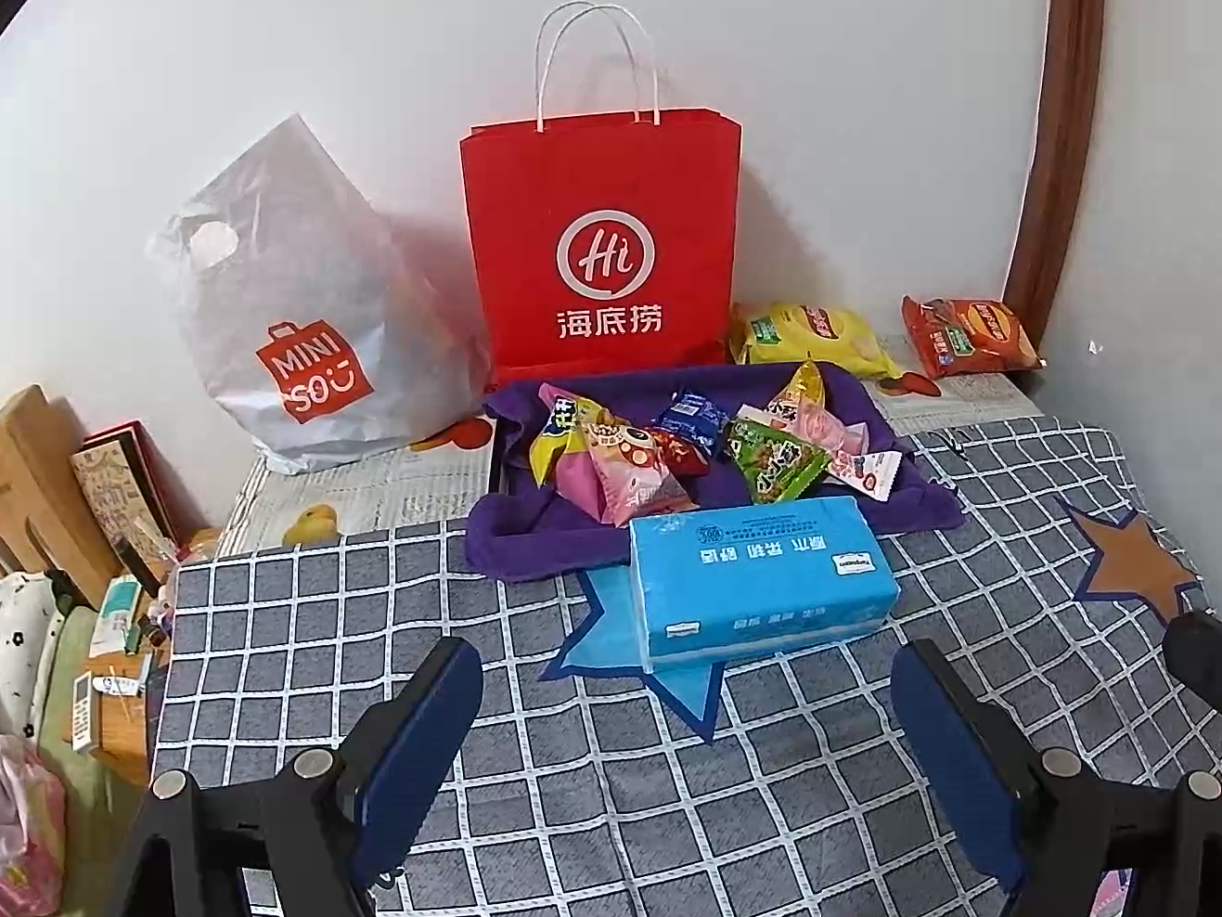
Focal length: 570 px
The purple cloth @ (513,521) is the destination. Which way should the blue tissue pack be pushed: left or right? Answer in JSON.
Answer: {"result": "left"}
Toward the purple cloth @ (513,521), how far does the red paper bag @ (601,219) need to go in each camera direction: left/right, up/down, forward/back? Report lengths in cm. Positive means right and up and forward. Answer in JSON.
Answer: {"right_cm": -5.5, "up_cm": -24.8, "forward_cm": -3.3}
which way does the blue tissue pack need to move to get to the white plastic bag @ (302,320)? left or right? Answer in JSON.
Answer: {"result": "left"}
